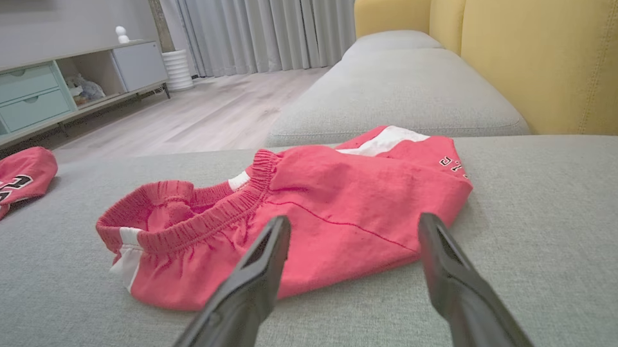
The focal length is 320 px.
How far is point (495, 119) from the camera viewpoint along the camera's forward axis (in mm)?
580

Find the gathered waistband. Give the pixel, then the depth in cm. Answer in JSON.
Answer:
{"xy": [208, 218], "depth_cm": 23.0}

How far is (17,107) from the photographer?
1.916 m

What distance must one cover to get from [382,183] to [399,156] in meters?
0.081

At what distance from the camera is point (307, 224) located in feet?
0.765

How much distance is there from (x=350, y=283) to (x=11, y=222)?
0.408 meters

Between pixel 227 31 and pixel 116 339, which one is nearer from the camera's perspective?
pixel 116 339

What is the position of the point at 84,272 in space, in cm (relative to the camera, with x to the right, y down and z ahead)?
(-18.4, 8.2, 27.5)

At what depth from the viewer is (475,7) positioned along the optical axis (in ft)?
3.910

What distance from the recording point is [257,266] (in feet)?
0.272

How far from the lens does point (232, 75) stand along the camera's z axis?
155.20 inches

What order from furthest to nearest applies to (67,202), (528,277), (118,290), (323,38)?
1. (323,38)
2. (67,202)
3. (118,290)
4. (528,277)

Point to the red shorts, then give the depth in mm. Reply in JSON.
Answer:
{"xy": [324, 211], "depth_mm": 240}

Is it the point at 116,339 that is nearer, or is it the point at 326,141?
the point at 116,339

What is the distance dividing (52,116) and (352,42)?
2.702 metres

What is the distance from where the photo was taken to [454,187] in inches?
9.26

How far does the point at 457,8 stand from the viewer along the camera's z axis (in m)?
1.460

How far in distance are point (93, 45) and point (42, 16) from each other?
395mm

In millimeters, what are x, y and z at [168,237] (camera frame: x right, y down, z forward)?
(-94, 44, 224)
